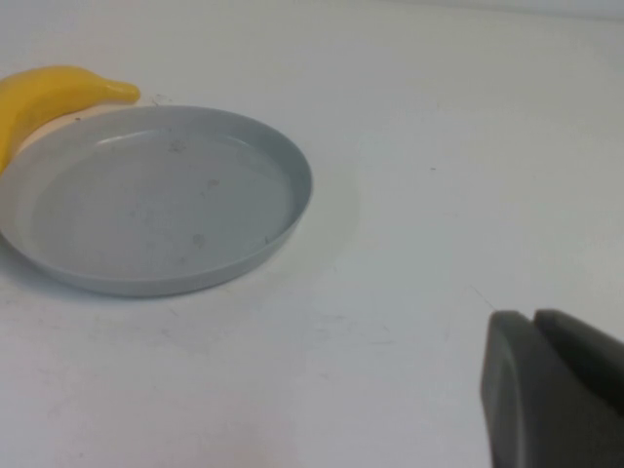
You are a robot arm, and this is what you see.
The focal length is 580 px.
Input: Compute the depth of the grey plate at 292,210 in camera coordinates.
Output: ~0.361 meters
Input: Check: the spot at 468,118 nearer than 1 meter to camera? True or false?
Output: True
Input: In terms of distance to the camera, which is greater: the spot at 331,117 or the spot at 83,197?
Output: The spot at 331,117
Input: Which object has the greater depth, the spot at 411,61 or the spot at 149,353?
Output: The spot at 411,61
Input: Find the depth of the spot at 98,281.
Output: ~0.290 meters
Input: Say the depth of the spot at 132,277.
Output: ~0.309 meters
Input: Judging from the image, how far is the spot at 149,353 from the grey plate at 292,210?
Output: ~0.130 meters
